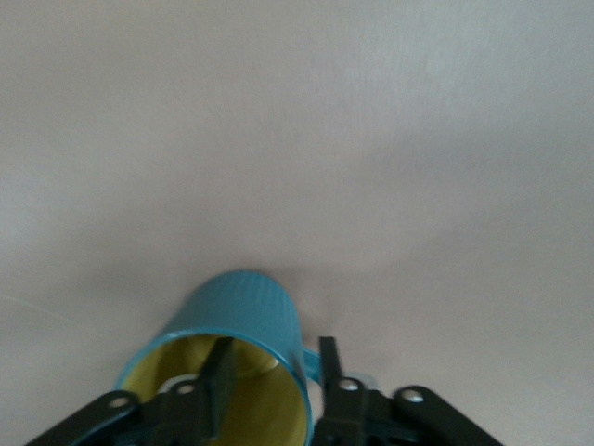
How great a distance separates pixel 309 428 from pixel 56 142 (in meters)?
0.215

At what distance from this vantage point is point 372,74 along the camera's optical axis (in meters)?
0.217

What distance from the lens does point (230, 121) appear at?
0.218m

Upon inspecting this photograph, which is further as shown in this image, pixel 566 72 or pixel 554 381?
pixel 554 381

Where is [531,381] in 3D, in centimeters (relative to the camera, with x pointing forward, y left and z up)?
(24.6, -16.1, -10.9)

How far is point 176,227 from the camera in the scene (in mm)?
226

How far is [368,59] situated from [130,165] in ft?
0.523

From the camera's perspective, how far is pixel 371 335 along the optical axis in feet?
0.784

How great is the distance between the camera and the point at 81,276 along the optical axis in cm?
22.9

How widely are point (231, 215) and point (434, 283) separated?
139 mm

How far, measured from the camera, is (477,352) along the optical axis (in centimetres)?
24.2

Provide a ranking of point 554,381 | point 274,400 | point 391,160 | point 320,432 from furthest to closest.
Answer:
point 554,381 > point 391,160 > point 274,400 > point 320,432

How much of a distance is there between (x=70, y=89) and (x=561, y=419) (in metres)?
0.390

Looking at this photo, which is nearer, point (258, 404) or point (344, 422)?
point (344, 422)

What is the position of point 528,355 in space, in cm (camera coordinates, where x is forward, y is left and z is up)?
(24.3, -15.7, -9.0)

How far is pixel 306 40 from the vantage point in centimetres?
21.4

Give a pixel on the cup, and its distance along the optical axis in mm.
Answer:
(242, 301), 177 mm

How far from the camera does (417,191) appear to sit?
0.745 feet
